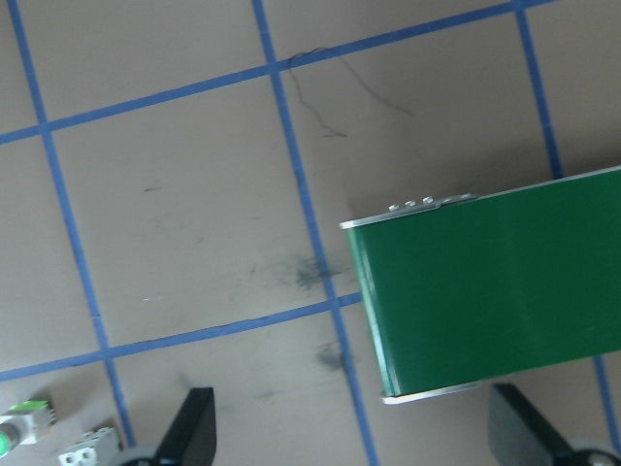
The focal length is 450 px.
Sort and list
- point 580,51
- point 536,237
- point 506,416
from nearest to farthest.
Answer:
point 506,416 < point 536,237 < point 580,51

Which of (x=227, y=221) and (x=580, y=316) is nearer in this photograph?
(x=580, y=316)

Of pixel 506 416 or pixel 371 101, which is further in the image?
pixel 371 101

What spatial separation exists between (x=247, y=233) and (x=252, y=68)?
0.162m

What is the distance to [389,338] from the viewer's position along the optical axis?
38.4 cm

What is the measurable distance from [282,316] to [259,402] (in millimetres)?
93

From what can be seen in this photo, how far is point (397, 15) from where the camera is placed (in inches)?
16.93

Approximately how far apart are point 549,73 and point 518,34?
47mm

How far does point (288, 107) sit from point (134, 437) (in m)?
0.377

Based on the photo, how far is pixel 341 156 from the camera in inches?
17.38

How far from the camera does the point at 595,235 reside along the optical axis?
0.370 meters

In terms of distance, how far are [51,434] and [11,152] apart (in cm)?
29.8

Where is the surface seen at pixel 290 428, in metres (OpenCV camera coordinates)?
(-0.026, 0.204, 0.462)

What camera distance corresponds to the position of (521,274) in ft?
1.230

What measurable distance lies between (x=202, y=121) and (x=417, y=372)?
1.017 ft

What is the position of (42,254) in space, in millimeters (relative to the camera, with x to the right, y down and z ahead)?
(-282, 25, 461)

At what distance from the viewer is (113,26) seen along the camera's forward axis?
44.3 cm

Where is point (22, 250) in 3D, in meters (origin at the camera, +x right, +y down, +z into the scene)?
(-0.303, 0.021, 0.461)

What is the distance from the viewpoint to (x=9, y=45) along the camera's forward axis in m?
0.449

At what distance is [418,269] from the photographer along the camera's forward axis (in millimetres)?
378

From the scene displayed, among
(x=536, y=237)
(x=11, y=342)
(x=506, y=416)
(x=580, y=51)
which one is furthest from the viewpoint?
(x=11, y=342)

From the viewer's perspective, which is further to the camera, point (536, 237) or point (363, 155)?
point (363, 155)

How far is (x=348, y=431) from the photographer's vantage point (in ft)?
1.508
